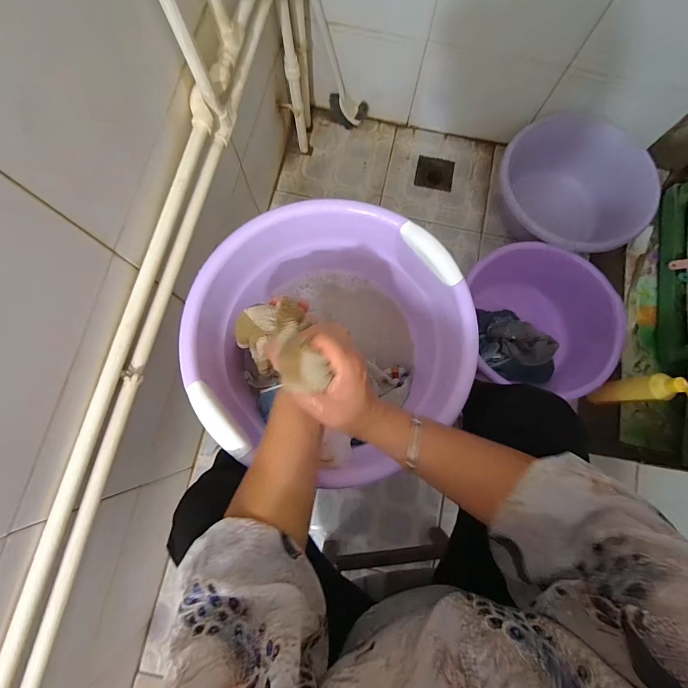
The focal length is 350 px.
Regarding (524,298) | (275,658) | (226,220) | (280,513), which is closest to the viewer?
(275,658)

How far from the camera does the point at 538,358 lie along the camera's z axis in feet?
2.62

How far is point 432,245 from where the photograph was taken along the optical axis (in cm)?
49.3

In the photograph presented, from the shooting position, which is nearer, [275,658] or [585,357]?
[275,658]

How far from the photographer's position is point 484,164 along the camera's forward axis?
3.311ft

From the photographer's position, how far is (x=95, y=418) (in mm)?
444

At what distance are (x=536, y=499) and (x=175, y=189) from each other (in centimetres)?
57.0

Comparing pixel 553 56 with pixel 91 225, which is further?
pixel 553 56

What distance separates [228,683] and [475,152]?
47.51 inches

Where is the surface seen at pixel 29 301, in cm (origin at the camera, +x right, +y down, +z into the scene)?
(-30.4, -4.1, 33.4)

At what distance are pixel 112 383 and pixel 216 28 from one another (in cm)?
52.5

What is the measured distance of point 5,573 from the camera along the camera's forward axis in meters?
0.38

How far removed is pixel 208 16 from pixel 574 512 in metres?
0.75

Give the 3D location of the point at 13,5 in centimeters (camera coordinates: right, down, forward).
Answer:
(-26.3, -27.0, 27.5)

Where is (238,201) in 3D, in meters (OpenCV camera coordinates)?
(-0.235, -0.317, 0.772)

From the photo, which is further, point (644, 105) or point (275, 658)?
point (644, 105)

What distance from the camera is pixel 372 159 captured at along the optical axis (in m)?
1.00

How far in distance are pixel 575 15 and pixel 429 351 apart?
78.5 centimetres

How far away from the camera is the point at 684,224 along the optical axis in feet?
2.92

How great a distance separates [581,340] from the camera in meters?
0.86

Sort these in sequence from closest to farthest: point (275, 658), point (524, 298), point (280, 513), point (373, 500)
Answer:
point (275, 658), point (280, 513), point (373, 500), point (524, 298)

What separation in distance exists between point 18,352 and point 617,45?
1298 millimetres

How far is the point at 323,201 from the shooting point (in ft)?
1.67
